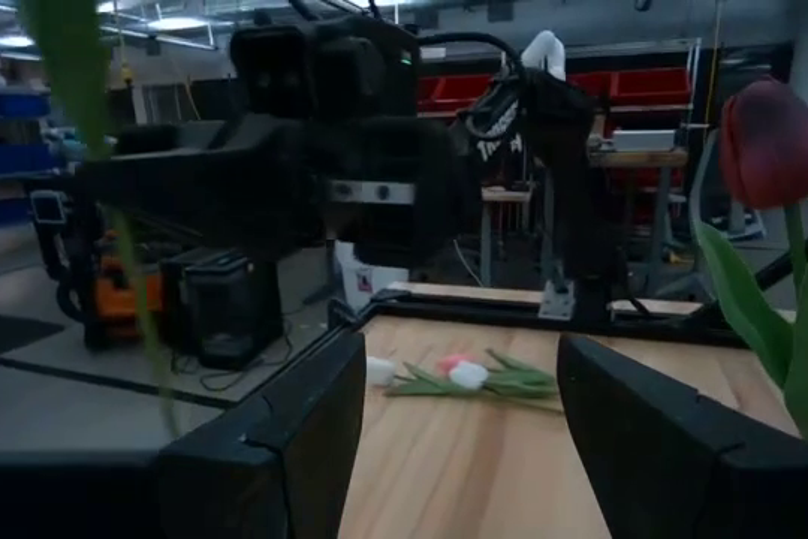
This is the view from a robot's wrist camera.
Suppose I mirror this picture across its vertical axis. Would the broad leaf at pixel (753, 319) then appear on the right or left?
A: left
B: right
=> A
To move the broad leaf away from the middle of the image, do I slide it left or right?
A: right
B: left
=> A
